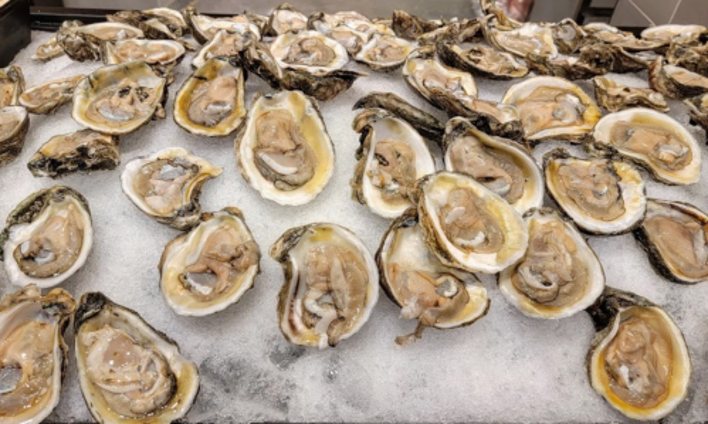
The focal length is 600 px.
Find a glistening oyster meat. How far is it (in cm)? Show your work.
Pixel: (324, 284)
Edge pixels: (321, 223), (325, 346)
Apparent span = √((325 - 321)² + (346 - 223)²) = 123 px
Physical span ≈ 8.1 cm
Depth = focal length × physical span / apparent span = 600 × 8.1 / 123 = 39.5 cm
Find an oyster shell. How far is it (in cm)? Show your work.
Pixel: (426, 281)
Edge pixels: (385, 234), (464, 325)
Apparent span = √((464 - 385)² + (325 - 234)²) = 121 px
Physical span ≈ 7.9 cm
Depth = focal length × physical span / apparent span = 600 × 7.9 / 121 = 39.2 cm
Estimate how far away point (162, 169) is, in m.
0.44
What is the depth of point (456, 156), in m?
0.45
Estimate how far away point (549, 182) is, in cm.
45.1
